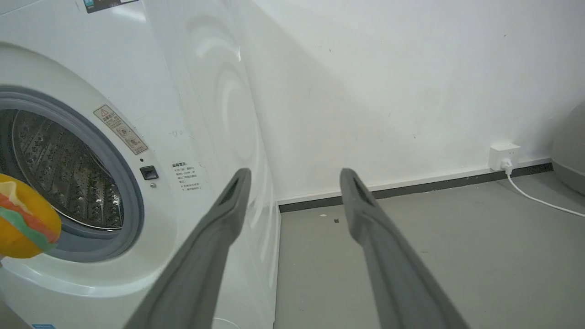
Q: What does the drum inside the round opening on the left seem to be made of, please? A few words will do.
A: Shiny metal, probably steel
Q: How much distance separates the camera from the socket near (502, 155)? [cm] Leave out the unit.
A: 82.0
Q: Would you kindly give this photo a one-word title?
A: Laundry
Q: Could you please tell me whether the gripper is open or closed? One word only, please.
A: Open
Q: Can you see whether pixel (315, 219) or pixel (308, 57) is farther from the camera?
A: pixel (315, 219)
